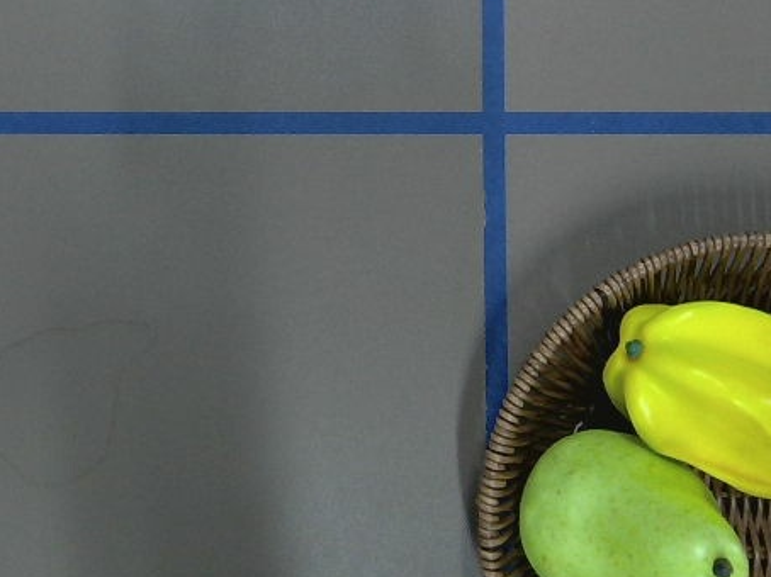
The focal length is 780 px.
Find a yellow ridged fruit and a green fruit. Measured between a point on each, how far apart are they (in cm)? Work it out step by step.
Yellow ridged fruit: at (731, 394), depth: about 28.3 cm
Green fruit: at (627, 521), depth: about 27.8 cm
Difference in the image plane: about 5.9 cm
Depth difference = 28.3 - 27.8 = 0.5 cm
Total distance = sqrt(difference in the image plane^2 + depth difference^2) = sqrt(5.9^2 + 0.5^2) = 5.9 cm
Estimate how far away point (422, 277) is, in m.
0.351
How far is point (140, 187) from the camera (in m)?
0.354
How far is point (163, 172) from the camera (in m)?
0.354
